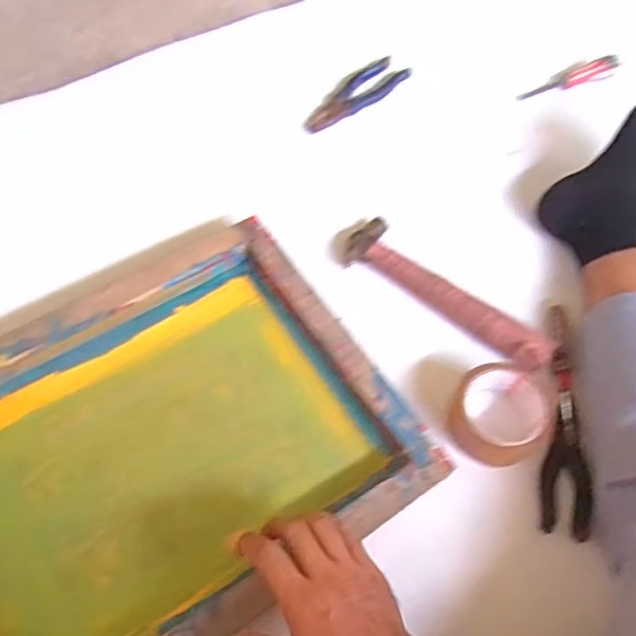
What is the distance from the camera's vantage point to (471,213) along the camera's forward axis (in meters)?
0.766

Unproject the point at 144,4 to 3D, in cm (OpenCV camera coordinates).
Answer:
(-28.1, -50.8, 99.1)

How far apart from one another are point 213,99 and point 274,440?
0.511 m

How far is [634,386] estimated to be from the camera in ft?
1.941

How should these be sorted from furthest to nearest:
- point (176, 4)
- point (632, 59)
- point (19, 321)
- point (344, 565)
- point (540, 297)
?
point (176, 4) > point (632, 59) > point (540, 297) > point (19, 321) > point (344, 565)

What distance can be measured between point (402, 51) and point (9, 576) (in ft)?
2.682

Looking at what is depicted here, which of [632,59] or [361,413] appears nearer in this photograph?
[361,413]

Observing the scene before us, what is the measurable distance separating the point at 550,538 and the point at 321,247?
0.396m

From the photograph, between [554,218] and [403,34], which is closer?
[554,218]

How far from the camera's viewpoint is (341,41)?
922mm

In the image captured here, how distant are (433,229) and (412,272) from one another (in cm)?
9.3

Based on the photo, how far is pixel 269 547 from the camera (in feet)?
1.542

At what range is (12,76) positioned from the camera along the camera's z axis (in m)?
0.894

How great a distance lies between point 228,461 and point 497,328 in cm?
32.0

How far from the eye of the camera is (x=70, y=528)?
1.826 feet

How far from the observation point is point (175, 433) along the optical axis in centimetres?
61.9

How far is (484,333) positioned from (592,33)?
0.538m

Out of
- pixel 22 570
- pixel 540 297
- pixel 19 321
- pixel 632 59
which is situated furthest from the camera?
pixel 632 59

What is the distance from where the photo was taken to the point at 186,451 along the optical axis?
2.001 ft

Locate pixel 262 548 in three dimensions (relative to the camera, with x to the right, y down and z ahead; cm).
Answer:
(-4.3, 17.7, 46.9)

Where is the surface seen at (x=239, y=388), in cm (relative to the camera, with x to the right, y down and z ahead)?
(-8.3, 7.4, 64.8)

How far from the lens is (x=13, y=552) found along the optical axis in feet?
1.757

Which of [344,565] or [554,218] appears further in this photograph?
[554,218]
